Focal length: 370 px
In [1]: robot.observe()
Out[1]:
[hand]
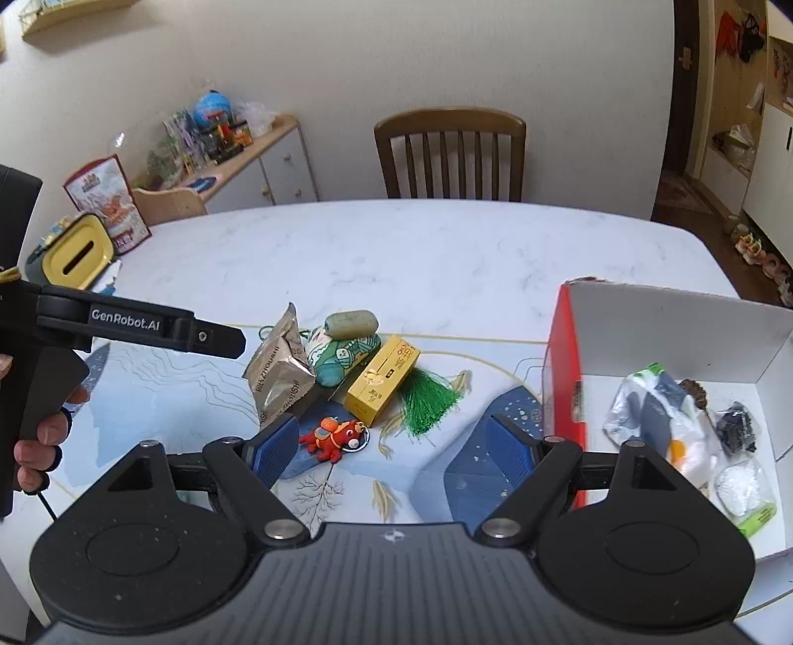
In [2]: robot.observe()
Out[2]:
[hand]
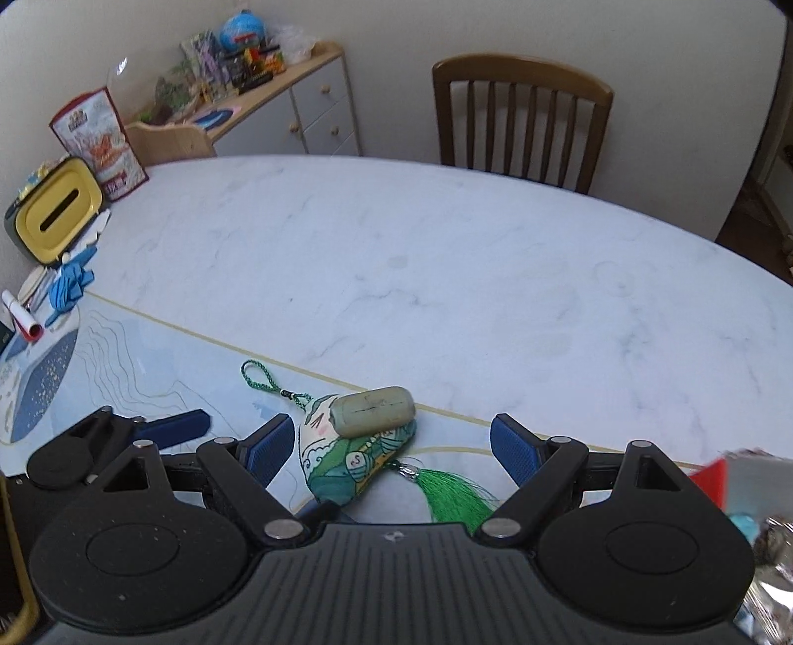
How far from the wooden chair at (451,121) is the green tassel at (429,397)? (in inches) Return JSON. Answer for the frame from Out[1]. {"result_in": 36.2}
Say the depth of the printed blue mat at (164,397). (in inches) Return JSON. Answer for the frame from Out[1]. {"result_in": 14.5}
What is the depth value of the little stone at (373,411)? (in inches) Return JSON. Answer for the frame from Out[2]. {"result_in": 8.1}
